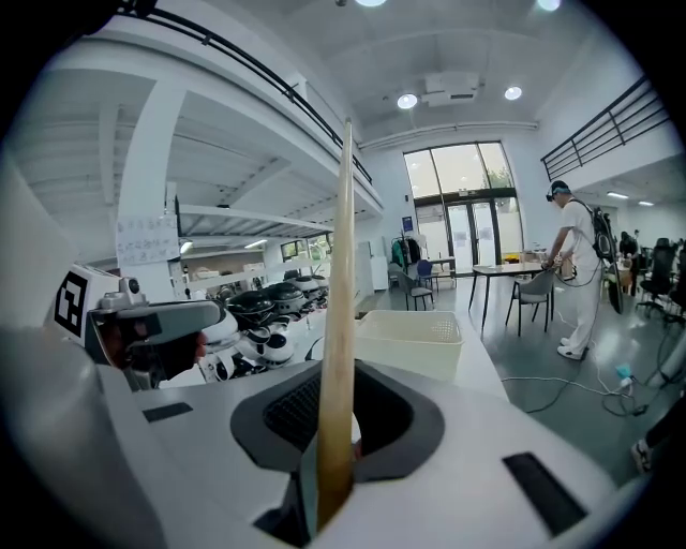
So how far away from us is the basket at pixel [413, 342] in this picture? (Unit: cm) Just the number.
41.8
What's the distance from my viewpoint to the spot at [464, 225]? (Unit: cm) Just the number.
436.4
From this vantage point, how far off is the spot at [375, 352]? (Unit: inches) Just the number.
19.2
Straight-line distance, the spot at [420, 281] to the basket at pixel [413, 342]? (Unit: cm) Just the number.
443.7
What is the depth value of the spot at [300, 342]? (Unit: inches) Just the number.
64.0
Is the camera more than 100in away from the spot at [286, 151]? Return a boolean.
False
